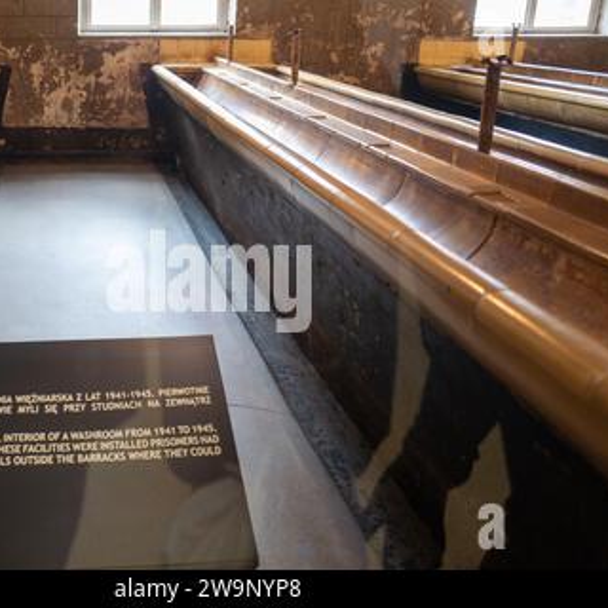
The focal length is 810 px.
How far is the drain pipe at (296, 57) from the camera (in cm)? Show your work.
Edge pixels: (296, 28), (294, 87)
True span ≈ 35.0 cm
Span in pixels = √((296 − 294)² + (87 − 28)²) = 59 px
Distance from the camera = focal length × true span ÷ span in pixels = 810 × 35.0 ÷ 59 = 480.5 cm
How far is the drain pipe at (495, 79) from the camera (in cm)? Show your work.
Edge pixels: (512, 24), (480, 152)
True span ≈ 40.6 cm
Span in pixels = √((512 − 480)² + (152 − 24)²) = 132 px
Distance from the camera = focal length × true span ÷ span in pixels = 810 × 40.6 ÷ 132 = 249.1 cm
